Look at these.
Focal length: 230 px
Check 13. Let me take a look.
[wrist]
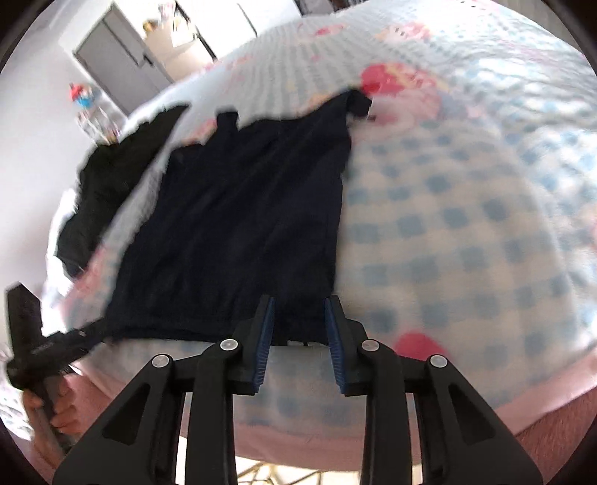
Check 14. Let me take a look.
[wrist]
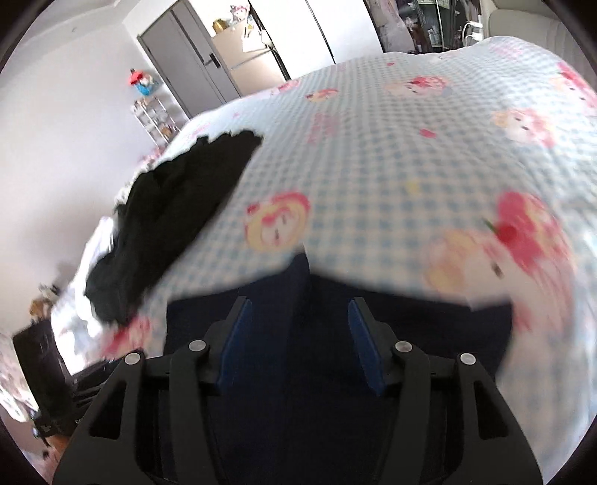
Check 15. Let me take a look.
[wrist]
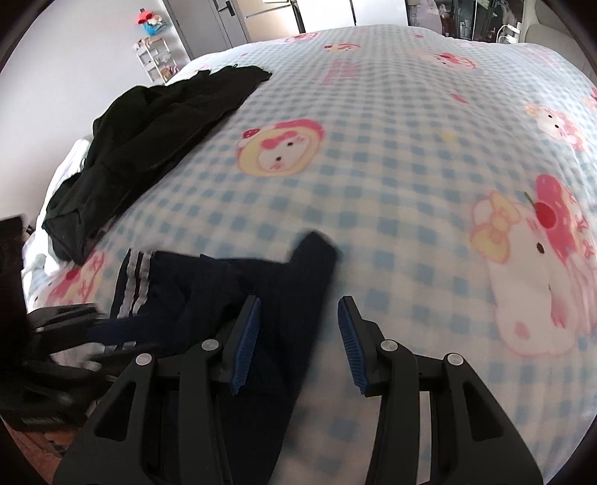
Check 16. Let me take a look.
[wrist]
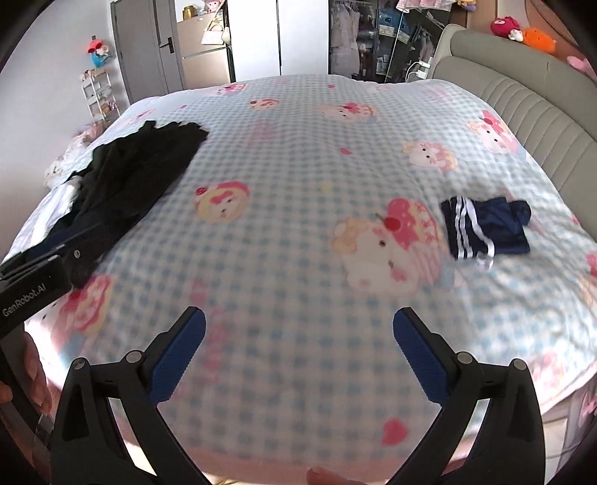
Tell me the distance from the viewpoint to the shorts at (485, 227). It's 31.3 centimeters away.
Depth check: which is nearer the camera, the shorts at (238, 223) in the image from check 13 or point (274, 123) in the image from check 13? The shorts at (238, 223) in the image from check 13 is in front.
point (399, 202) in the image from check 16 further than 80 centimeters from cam No.
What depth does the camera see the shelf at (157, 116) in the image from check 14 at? 192.3 centimeters.
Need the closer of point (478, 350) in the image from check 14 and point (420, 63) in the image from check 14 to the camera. Point (478, 350) in the image from check 14 is nearer.
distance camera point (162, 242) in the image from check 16 The camera is 34.5 centimeters from point (162, 242) in the image from check 16.
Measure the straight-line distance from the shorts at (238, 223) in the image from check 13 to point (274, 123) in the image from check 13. It's about 13.2 centimeters.
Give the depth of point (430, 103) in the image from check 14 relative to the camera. It's about 39.0 centimeters away.
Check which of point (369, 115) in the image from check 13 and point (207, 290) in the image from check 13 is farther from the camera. That's point (369, 115) in the image from check 13.
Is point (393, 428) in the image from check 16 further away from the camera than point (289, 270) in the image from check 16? No.
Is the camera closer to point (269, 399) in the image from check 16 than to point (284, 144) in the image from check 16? Yes.
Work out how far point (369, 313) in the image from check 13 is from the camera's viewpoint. 11.8 centimeters or so.
